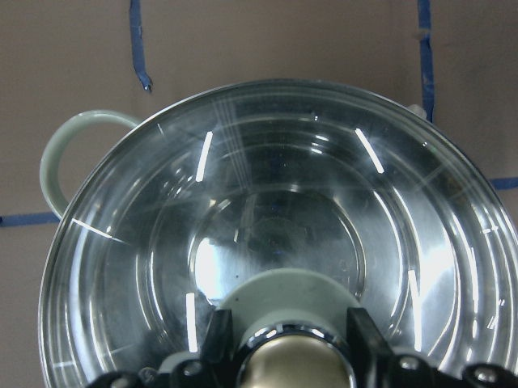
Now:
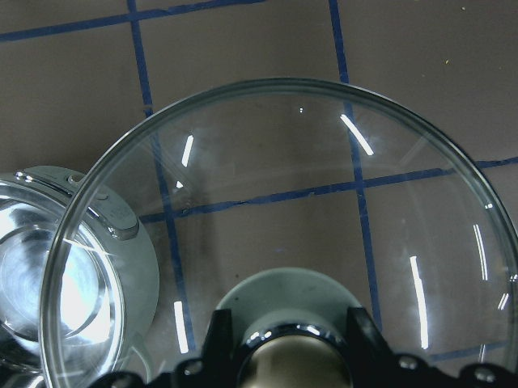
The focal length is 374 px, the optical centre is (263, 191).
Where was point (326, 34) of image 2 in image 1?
out of view
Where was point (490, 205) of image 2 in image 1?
moved
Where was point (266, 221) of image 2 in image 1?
out of view
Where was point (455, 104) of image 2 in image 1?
out of view
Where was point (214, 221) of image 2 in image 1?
hidden
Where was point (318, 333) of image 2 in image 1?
moved
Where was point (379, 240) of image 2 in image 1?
out of view
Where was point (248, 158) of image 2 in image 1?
out of view
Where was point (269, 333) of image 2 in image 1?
moved
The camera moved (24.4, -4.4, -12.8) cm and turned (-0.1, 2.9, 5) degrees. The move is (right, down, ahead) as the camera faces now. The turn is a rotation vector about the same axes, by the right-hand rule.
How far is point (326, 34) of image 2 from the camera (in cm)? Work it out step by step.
Same point in image 1: out of view, so can't triangulate
Estimated depth ≈ 44.5 cm
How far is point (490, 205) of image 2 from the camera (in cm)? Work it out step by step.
Same point in image 1: it moved, so can't triangulate
Estimated depth ≈ 18.2 cm
